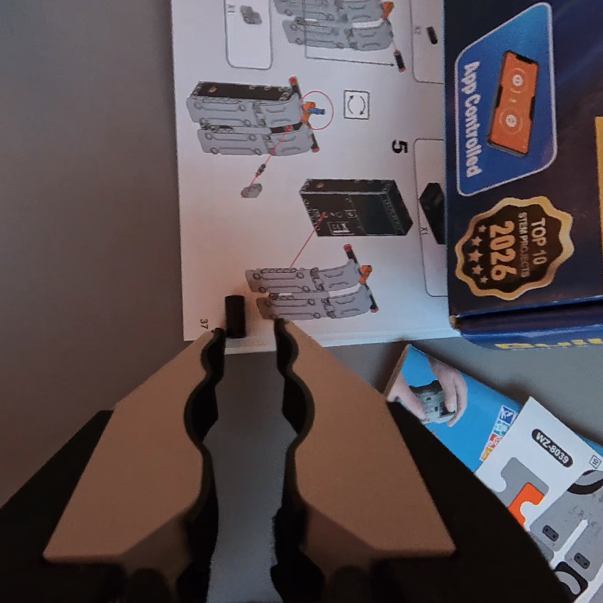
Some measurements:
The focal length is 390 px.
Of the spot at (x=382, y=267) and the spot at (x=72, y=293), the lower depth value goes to the spot at (x=72, y=293).
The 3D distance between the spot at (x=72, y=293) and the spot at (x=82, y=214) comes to 0.032 metres.
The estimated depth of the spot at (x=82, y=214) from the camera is 0.154 metres.
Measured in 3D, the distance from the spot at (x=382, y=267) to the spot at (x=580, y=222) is 0.069 metres.
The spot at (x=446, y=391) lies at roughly 0.165 metres from the camera.
